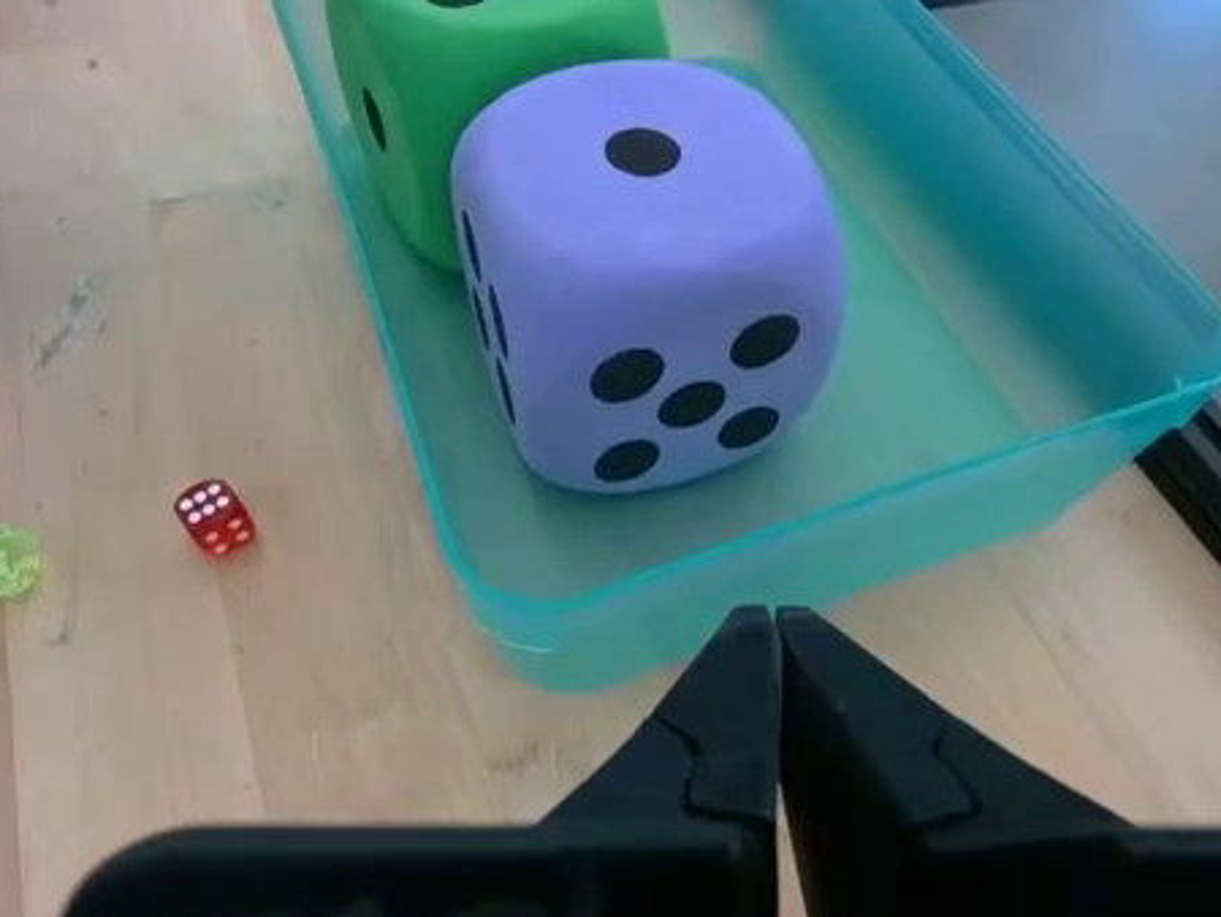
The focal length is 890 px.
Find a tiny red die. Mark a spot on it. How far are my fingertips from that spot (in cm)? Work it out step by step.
Where the fingertips would meet: pixel (766, 645), depth ≈ 10.9 cm
Tiny red die: pixel (218, 516), depth ≈ 21.4 cm
Forward = object depth - fingertip depth = 21.4 - 10.9 = 10.5 cm
Right of the fingertips ≈ -12.3 cm
Down from the fingertips ≈ -1.3 cm
Distance = √(forward² + right² + down²) = √(10.5² + (-12.3)² + (-1.3)²) = 16.2 cm
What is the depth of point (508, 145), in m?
0.19
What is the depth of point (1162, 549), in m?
0.25
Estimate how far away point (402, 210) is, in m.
0.26
